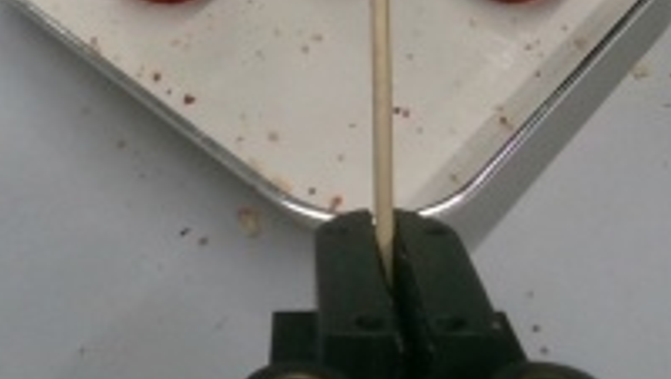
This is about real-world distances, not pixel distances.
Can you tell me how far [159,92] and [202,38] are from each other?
0.064 ft

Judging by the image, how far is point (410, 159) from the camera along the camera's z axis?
16.6 cm

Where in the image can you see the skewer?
[377,31]

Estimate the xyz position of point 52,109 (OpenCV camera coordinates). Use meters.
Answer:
(-0.068, -0.019, 0.171)

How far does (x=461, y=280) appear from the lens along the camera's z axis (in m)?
0.081

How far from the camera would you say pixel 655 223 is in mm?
164

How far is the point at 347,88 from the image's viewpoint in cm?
17.6

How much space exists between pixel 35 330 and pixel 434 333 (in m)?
0.099

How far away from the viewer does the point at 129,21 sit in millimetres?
184

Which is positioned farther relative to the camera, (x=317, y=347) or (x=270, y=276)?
(x=270, y=276)

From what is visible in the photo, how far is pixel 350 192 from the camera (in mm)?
160

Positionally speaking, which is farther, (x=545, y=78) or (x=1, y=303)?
(x=545, y=78)

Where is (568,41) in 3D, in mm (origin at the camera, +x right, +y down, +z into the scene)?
(59, -37, 190)

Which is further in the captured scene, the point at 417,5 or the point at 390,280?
the point at 417,5

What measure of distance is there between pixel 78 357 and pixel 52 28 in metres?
0.074

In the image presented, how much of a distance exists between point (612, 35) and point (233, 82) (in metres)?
0.087

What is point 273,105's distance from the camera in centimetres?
17.2

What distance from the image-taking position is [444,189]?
0.162 m
